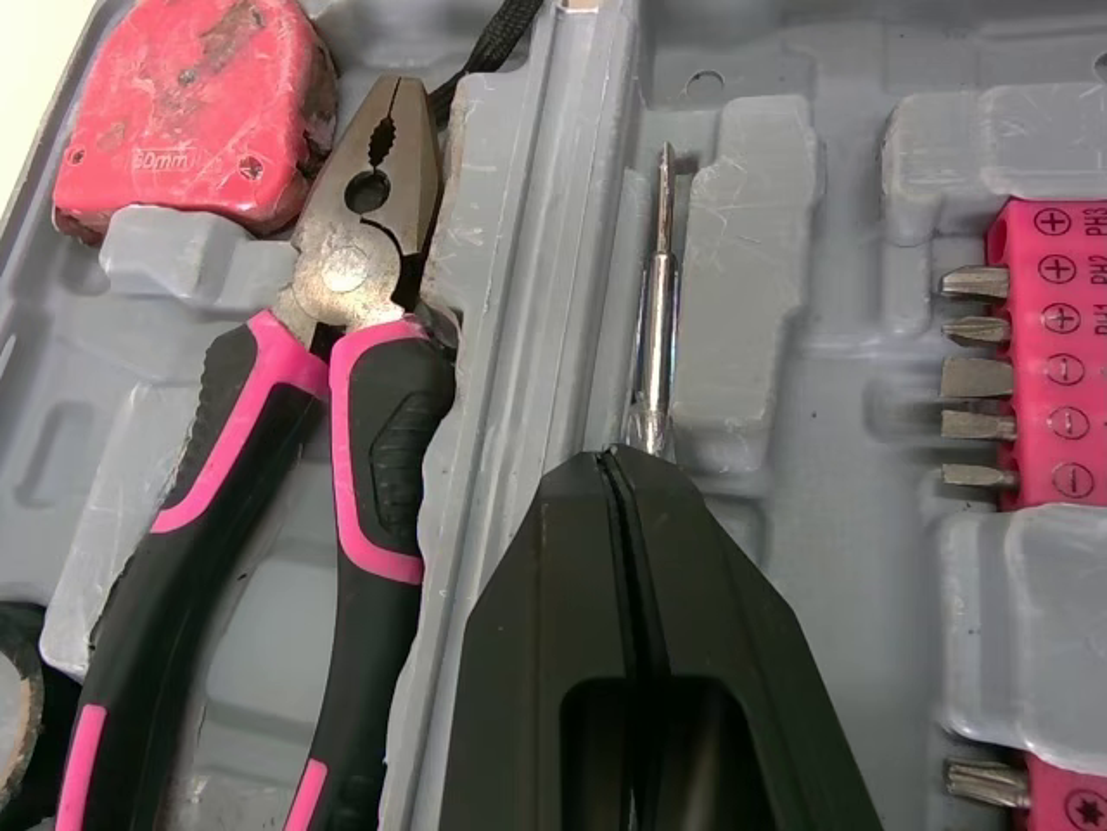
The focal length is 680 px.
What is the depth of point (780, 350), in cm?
10.5
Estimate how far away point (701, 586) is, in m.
0.07
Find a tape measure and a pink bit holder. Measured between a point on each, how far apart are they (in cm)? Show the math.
Tape measure: pixel (182, 104), depth ≈ 14.5 cm
Pink bit holder: pixel (1057, 345), depth ≈ 9.3 cm
Difference in the image plane ≈ 16.3 cm
Depth difference = 14.5 - 9.3 = 5.2 cm
Distance = √(difference in the image plane² + depth difference²) = √(16.3² + 5.2²) = 17.1 cm
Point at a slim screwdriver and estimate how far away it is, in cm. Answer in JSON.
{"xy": [654, 293], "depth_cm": 11.3}
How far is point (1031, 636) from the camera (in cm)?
8.2
